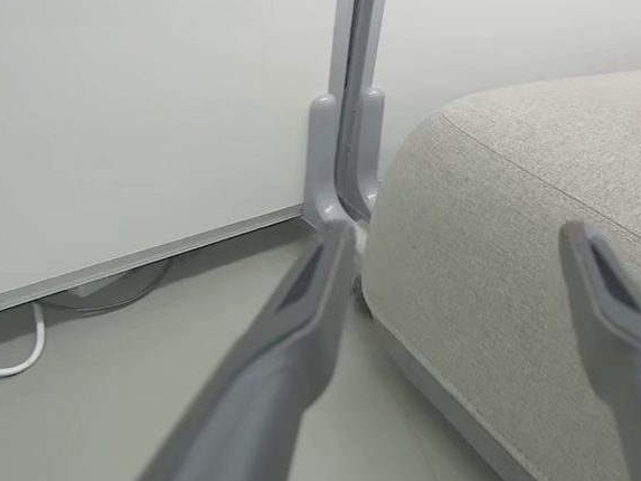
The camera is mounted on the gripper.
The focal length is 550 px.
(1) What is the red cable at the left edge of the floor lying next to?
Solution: The cable there is white, not red; it's by the bottom of the white panel.
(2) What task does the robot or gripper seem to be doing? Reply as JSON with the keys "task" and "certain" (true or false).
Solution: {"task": "moving or pointing the empty gripper near the floor beside a wall panel", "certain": false}
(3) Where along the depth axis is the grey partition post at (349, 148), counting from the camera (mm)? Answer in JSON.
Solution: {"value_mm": 799}
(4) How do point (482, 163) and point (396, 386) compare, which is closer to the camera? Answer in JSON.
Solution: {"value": "point (482, 163)"}
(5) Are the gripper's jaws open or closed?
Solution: Open
